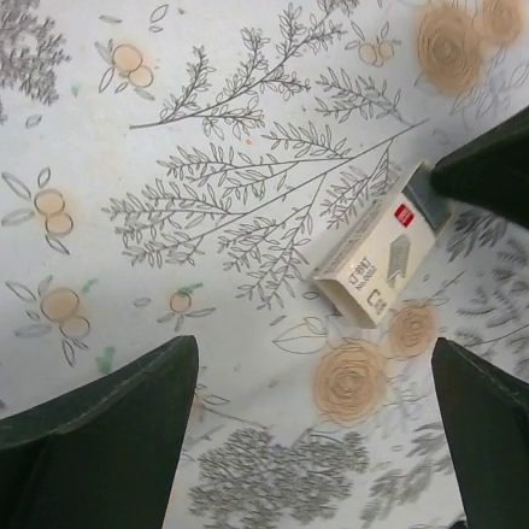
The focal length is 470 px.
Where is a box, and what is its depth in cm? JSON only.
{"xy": [376, 258], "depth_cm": 20.1}
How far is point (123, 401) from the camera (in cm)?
9.5
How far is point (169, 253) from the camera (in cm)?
18.6
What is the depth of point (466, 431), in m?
0.12
